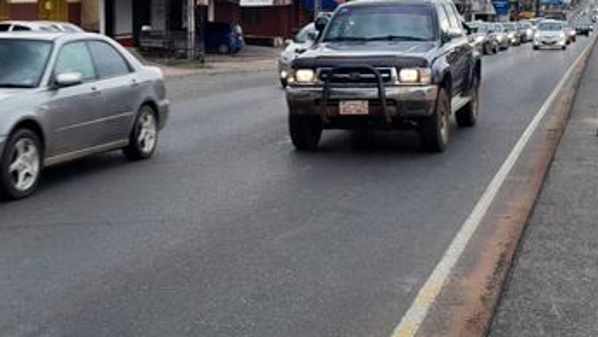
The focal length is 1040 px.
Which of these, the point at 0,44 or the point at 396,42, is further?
the point at 396,42

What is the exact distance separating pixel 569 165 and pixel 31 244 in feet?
19.7

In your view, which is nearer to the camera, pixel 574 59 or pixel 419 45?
pixel 419 45

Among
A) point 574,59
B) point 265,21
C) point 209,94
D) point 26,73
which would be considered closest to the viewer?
point 26,73

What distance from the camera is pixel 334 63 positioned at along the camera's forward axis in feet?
39.4

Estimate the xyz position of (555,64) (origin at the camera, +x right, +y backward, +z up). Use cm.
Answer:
(873, -3560, 354)

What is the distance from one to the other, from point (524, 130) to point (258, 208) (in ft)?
23.4

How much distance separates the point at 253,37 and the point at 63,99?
164 feet

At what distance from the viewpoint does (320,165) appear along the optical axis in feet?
37.8

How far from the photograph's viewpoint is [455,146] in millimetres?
13267

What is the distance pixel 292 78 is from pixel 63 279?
19.7ft

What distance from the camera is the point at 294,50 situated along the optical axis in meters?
25.1

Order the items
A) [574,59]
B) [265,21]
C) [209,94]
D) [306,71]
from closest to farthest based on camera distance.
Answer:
[306,71]
[209,94]
[574,59]
[265,21]

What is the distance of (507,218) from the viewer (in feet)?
28.7

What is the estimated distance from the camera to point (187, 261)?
7117 mm

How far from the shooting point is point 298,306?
6088mm

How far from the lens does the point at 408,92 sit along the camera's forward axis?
11874mm

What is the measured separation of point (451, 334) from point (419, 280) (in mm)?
1077

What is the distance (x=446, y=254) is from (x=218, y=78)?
78.3 ft

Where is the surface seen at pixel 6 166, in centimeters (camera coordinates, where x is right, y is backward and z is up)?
(-254, -900, 2)

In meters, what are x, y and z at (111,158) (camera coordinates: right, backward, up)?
(-2.17, -12.03, 0.12)

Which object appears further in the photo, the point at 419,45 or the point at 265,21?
the point at 265,21

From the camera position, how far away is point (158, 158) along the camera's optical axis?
12011 mm
